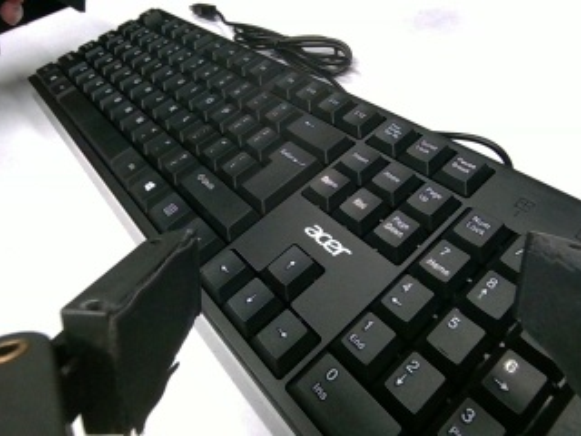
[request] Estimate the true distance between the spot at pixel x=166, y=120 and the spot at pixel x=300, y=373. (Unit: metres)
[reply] 0.172
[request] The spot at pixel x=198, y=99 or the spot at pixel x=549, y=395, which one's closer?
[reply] spot at pixel x=549, y=395
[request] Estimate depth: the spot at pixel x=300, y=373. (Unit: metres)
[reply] 0.125
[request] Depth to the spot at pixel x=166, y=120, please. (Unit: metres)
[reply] 0.237
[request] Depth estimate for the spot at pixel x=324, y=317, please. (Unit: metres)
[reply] 0.135
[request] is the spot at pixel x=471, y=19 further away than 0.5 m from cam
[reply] no
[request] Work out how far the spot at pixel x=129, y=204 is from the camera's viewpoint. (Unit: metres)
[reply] 0.204
